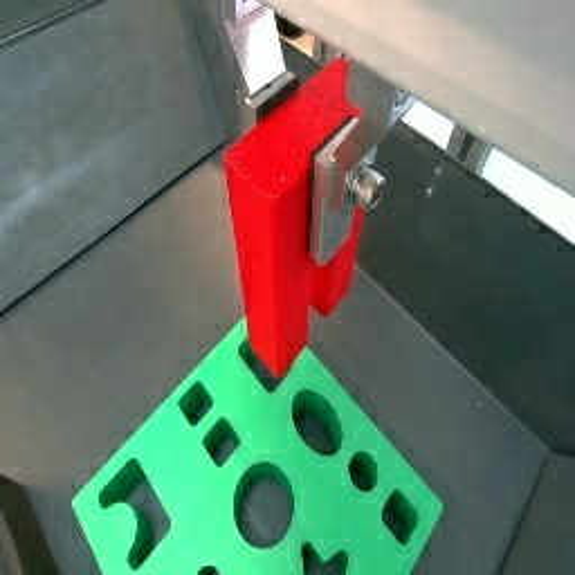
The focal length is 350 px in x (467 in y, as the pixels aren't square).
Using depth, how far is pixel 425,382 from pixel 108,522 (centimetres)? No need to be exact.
around 33 cm
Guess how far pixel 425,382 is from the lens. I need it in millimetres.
around 400 mm
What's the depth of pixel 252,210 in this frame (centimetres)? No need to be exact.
around 12 cm
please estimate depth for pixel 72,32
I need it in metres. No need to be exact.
around 0.44 m
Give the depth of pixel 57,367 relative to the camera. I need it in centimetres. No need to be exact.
around 40 cm
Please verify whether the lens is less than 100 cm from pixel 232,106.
yes
